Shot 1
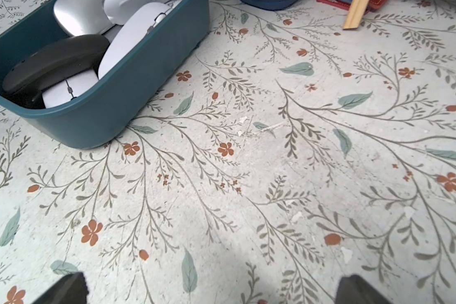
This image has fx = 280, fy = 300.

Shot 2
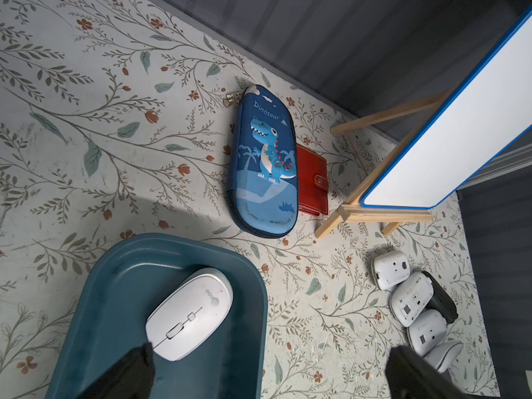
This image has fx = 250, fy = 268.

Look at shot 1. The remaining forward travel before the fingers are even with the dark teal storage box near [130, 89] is 0.17 m.
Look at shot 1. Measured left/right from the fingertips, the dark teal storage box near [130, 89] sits 0.08 m to the left.
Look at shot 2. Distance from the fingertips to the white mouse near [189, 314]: 0.18 m.
